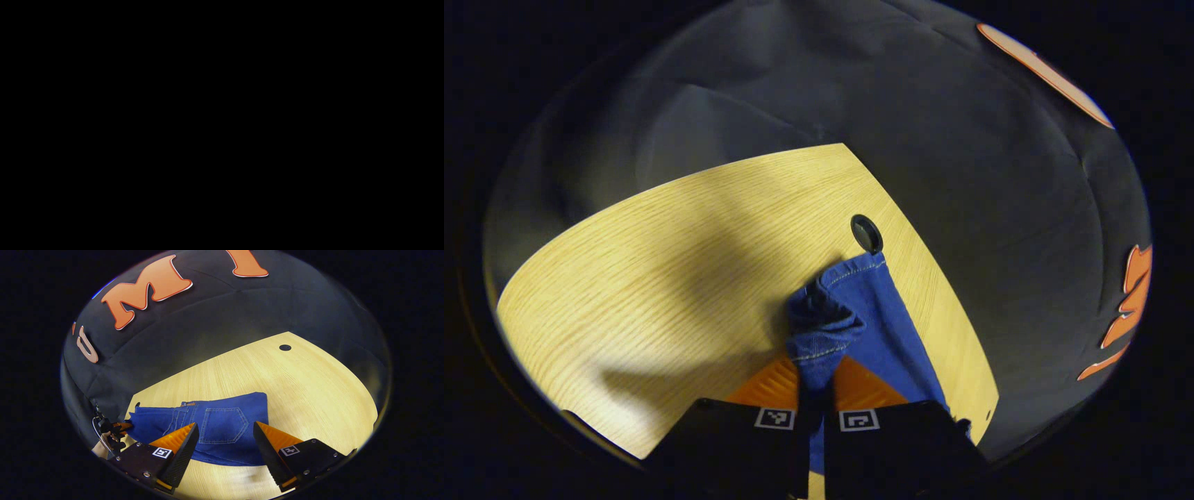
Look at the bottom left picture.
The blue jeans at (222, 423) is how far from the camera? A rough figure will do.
25cm.
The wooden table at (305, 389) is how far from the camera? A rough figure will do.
25cm.
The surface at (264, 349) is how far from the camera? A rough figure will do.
45cm.
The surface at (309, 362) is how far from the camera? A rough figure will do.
30cm.
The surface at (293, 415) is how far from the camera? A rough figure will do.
22cm.
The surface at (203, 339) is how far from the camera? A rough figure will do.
45cm.
